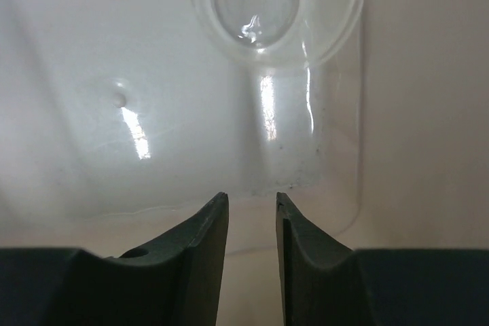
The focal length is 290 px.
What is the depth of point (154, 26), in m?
0.154
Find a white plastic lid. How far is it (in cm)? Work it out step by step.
Position in the image: (273, 33)
Edges: (208, 33), (349, 33)
Apparent size = 349 − 208 = 141 px
Real size ≈ 8.0 cm
Depth = focal length × real size / apparent size = 290 × 8.0 / 141 = 16.5 cm
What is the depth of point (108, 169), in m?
0.185
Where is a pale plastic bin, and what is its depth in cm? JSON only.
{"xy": [133, 125], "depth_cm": 17.6}
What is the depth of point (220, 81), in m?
0.171
